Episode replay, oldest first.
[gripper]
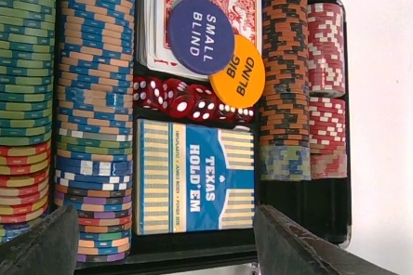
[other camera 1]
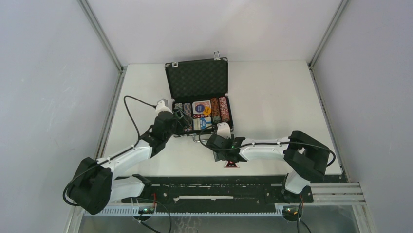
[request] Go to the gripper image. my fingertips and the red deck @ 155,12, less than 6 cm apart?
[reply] no
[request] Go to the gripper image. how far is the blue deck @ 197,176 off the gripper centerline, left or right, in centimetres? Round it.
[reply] 2 to the right
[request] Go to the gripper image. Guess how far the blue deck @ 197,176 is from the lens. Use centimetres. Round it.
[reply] 25
